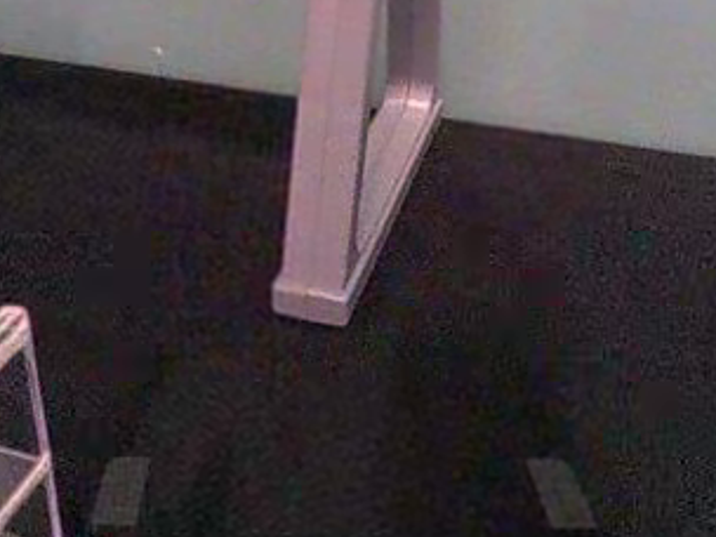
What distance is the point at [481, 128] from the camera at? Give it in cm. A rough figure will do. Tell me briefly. Looking through the camera, the point at [481, 128] is about 43 cm away.
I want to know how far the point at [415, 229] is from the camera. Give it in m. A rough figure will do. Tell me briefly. From where the picture was taken, the point at [415, 229] is about 0.35 m away.
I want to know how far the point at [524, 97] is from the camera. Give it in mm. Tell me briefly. The camera sees the point at [524, 97] at a depth of 431 mm.
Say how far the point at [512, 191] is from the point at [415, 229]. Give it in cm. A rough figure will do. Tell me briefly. Between the point at [512, 191] and the point at [415, 229], the distance is 5 cm.
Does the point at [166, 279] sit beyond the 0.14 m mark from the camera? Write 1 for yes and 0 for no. 1
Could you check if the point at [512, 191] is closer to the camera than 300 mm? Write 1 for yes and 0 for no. 0
